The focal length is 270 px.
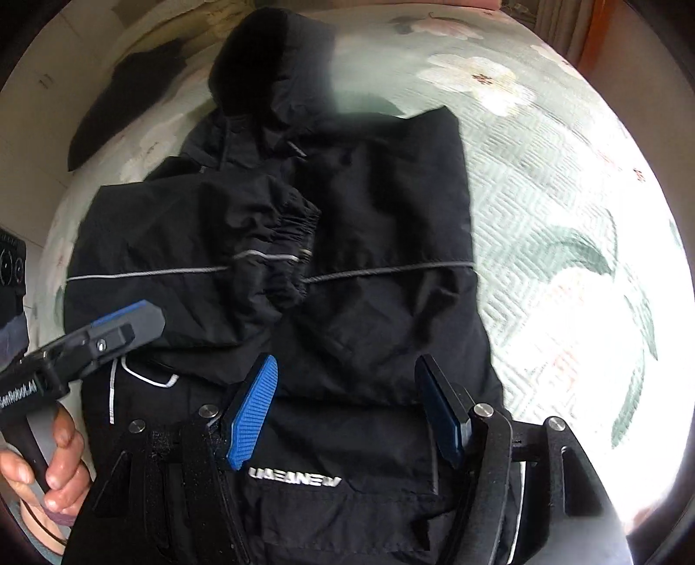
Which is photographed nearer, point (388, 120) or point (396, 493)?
point (396, 493)

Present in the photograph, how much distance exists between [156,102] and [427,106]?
2.544 ft

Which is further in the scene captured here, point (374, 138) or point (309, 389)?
point (374, 138)

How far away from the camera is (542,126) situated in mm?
271

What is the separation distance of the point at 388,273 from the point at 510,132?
0.962 feet

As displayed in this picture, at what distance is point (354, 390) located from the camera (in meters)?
0.176

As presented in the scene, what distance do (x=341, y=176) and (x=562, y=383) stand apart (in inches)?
11.70

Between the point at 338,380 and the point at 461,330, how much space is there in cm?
9.7

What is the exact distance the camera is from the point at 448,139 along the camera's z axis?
0.218 m

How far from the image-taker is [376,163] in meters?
0.233

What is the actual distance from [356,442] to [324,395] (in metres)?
0.050

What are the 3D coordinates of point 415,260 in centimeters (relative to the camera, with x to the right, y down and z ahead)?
(5.2, -2.1, 19.8)

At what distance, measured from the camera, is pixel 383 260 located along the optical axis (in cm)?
20.4

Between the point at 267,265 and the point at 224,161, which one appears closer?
the point at 267,265

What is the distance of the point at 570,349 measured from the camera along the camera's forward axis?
0.608ft

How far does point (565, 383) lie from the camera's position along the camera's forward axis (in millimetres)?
184

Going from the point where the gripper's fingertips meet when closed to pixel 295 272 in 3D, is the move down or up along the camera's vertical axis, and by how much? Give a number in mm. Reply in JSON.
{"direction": "up", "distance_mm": 49}

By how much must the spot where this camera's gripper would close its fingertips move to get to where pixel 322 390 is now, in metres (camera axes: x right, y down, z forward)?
(-0.019, 0.037, 0.053)

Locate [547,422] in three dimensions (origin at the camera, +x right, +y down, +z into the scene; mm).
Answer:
(68, 45, 63)

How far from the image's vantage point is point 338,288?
0.207 meters

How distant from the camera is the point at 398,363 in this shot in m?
0.177

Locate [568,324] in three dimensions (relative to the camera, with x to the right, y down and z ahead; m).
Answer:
(0.216, 0.035, 0.193)

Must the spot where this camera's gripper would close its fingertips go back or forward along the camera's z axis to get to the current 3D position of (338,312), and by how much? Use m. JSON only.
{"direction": "forward", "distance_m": 0.070}

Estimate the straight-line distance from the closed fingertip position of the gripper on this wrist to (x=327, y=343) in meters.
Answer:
0.064

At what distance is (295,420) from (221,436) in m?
0.152
